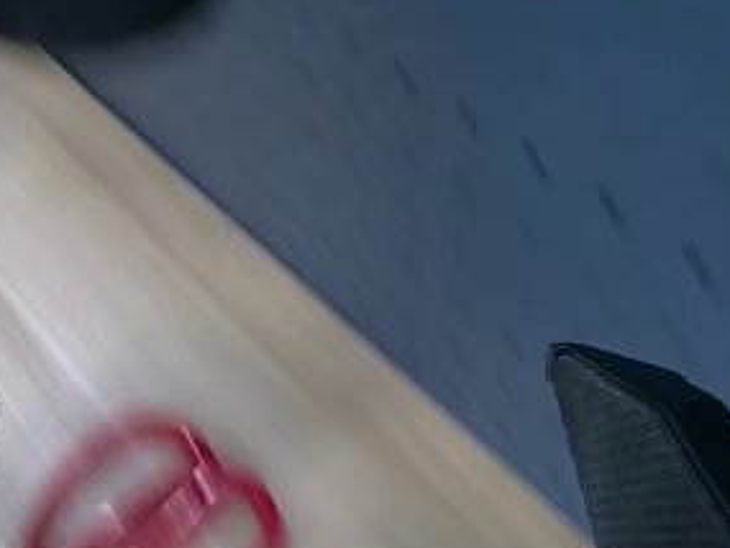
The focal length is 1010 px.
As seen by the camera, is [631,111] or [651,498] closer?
[651,498]

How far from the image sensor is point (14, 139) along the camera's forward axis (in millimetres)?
480

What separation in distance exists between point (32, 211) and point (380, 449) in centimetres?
19.9

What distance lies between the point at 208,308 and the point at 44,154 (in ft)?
0.426

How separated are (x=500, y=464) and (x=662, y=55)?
0.622 feet

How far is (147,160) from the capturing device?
1.535ft

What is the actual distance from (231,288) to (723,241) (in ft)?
0.706

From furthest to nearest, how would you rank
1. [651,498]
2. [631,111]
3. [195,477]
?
[195,477]
[631,111]
[651,498]

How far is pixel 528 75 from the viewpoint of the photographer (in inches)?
10.74

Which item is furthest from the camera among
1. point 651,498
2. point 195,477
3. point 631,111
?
point 195,477

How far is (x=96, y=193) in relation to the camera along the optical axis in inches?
17.92

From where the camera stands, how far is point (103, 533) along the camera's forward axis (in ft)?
1.123

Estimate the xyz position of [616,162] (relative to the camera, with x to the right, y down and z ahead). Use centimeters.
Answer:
(6.2, -2.8, 27.0)

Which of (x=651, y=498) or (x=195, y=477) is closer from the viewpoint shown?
(x=651, y=498)

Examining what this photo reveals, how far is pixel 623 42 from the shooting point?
245mm

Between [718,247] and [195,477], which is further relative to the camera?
[195,477]

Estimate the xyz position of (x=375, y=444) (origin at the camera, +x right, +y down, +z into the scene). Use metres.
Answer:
(0.003, 0.062, 0.369)

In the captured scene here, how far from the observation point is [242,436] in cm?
37.0

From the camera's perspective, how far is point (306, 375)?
390 millimetres

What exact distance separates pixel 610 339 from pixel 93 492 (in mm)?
184

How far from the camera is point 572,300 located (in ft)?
1.034

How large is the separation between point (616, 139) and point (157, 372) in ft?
0.663

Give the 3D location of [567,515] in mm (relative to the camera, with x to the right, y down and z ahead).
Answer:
(69, 84, 356)
